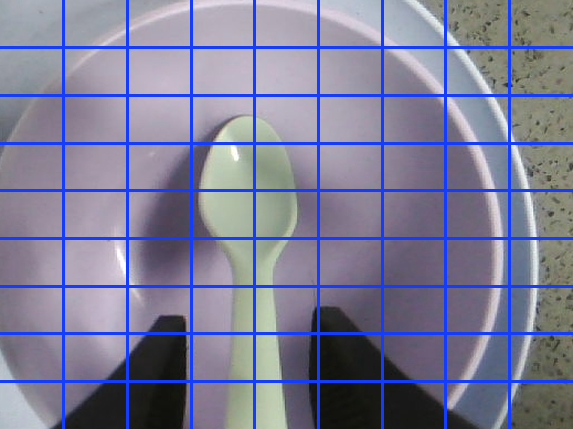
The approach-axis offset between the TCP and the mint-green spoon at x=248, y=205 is 3 in.
